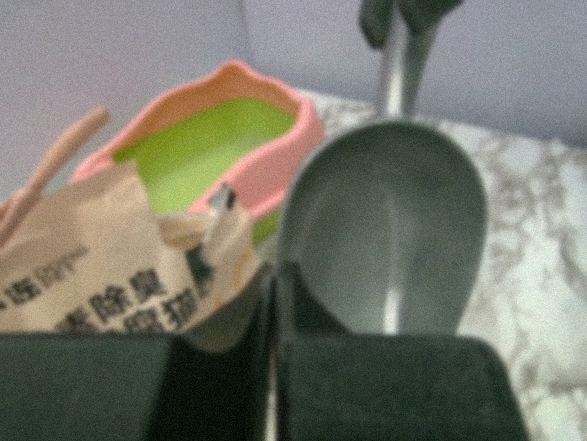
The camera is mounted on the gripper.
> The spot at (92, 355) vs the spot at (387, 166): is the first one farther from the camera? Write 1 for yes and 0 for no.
0
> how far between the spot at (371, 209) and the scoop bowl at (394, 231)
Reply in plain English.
Straight-line distance, the spot at (371, 209) to the scoop bowl at (394, 231): 15 millimeters.
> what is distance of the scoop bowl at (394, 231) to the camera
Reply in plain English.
Looking through the camera, the scoop bowl at (394, 231) is about 165 millimeters away.
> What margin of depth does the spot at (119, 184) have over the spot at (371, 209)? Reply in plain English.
The spot at (119, 184) sits deeper in the scene than the spot at (371, 209), by 79 millimeters.
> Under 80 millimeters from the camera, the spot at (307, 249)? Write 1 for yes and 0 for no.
0
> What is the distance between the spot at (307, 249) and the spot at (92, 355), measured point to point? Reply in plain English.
Taking depth into account, the spot at (307, 249) and the spot at (92, 355) are 127 millimeters apart.
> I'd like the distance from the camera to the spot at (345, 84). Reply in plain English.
The distance from the camera to the spot at (345, 84) is 796 millimeters.
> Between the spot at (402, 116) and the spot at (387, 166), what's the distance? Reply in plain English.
Taking depth into account, the spot at (402, 116) and the spot at (387, 166) are 25 millimeters apart.
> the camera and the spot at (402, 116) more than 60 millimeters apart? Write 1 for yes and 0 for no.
1
